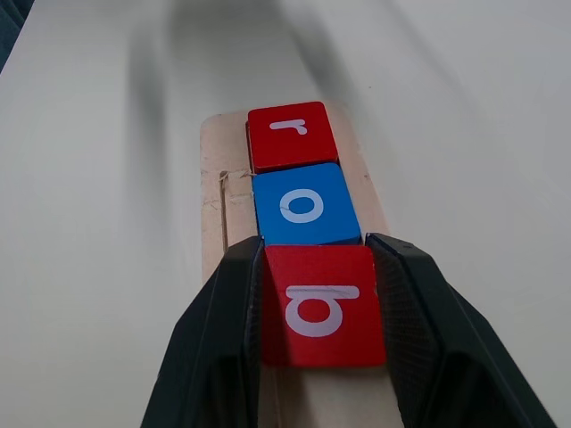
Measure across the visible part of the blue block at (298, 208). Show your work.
Actual size ≈ 3.1 cm
Edge pixels: (257, 215), (351, 201)
Size in the image = √((351 - 257)² + (215 - 201)²) = 95 px
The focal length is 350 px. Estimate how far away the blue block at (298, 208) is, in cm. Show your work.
Distance from the camera = focal length · actual size / size in the image = 350 · 3.1 / 95 = 11.4 cm
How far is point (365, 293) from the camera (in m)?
0.089
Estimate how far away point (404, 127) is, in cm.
14.6
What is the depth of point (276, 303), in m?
0.088
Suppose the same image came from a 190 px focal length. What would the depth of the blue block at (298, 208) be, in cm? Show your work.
Distance from the camera = focal length · actual size / size in the image = 190 · 3.1 / 95 = 6.2 cm
